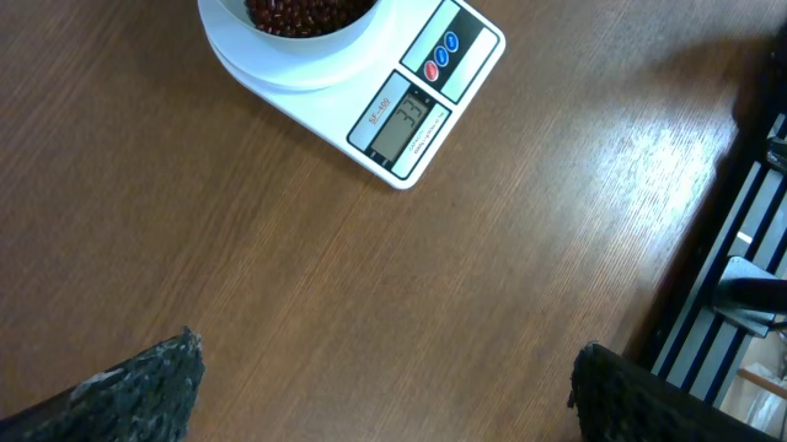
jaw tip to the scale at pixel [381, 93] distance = 0.25m
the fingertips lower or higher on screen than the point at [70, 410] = Higher
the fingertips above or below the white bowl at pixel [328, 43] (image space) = Below
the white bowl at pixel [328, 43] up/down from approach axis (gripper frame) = Up 0.06m
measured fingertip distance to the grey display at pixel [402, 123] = 0.24m
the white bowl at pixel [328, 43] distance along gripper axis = 0.20m
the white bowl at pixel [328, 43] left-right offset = Left 0.04m
